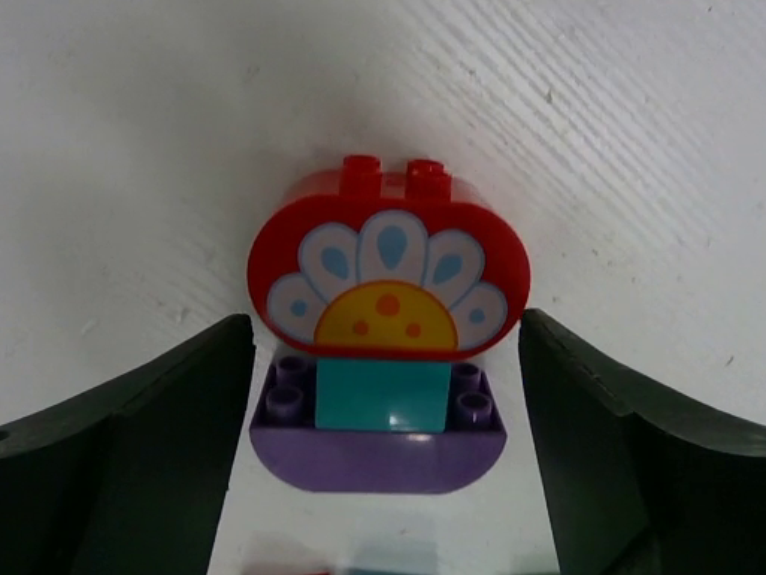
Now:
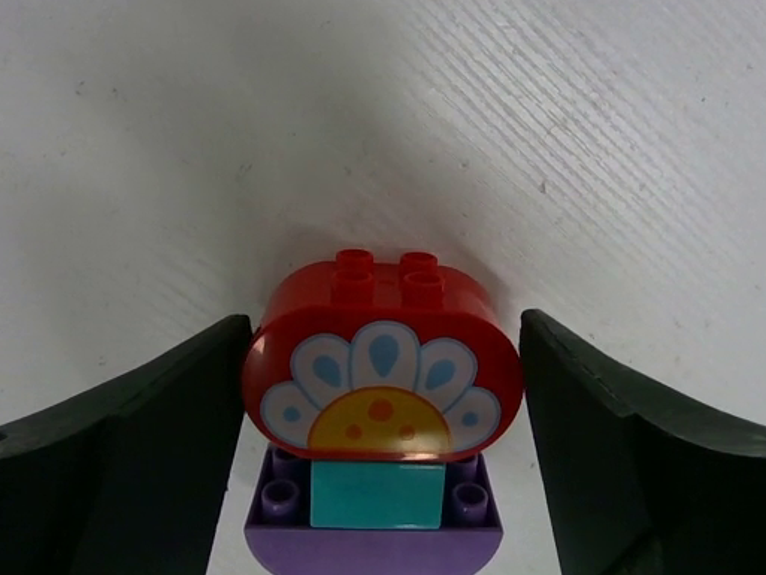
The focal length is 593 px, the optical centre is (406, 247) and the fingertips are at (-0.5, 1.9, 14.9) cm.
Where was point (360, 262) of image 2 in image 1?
[366, 165]
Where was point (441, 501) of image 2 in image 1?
[445, 404]
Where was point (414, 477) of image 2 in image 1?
[420, 377]
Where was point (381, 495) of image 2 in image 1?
[387, 396]
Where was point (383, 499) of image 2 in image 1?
[388, 400]
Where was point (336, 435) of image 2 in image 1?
[343, 330]
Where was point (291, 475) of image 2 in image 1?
[296, 384]
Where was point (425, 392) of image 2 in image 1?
[432, 287]
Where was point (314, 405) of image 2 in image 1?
[321, 299]
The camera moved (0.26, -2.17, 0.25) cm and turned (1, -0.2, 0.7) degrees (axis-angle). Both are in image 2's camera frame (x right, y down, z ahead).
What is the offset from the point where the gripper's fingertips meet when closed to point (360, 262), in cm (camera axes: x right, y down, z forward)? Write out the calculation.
Same point in image 1: (366, 165)
Lens distortion: small
With the camera's turn undone = (366, 165) rotated by (-1, 0.2, -0.7) degrees = (367, 176)
Parallax in y = 176 - 262 = -86 px
Pixels from centre = 176 - 247 = -71 px
Depth = (focal length × move down - pixels from centre × move ahead) / parallax = (593 × (-2.17) - (-71) × 0.25) / (-86) = (-1286.81 - (-17.75)) / (-86) = -1269.06 / (-86) = 14.8 cm
Right of the camera = (x - centre x) × depth / focal length = (360 - 406) × 14.8 / 593 = -1.1 cm
Down from the camera = (y - centre y) × depth / focal length = (262 - 247) × 14.8 / 593 = 0.4 cm
From the fingertips = (right, down, depth) - fingertips = (-1.1, 0.4, 14.8) - (-0.5, 1.9, 14.9) = (-0.6, -1.5, -0.1) cm
Would closing now pinch that exact spot? maybe
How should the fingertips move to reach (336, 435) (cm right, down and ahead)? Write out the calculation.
Same point in image 1: (343, 330)
Lens distortion: small
With the camera's turn undone = (343, 330) rotated by (-1, 0.2, -0.7) degrees = (346, 341)
Parallax in y = 341 - 435 = -94 px
Pixels from centre = 341 - 247 = 94 px
Depth = (focal length × move down - pixels from centre × move ahead) / parallax = (593 × (-2.17) - 94 × 0.25) / (-94) = (-1286.81 - 23.5) / (-94) = -1310.31 / (-94) = 13.9 cm
Right of the camera = (x - centre x) × depth / focal length = (336 - 406) × 13.9 / 593 = -1.6 cm
Down from the camera = (y - centre y) × depth / focal length = (435 - 247) × 13.9 / 593 = 4.4 cm
From the fingertips = (right, down, depth) - fingertips = (-1.6, 4.4, 13.9) - (-0.5, 1.9, 14.9) = (-1.1, 2.5, -1.0) cm
Would closing now pinch that exact spot? maybe
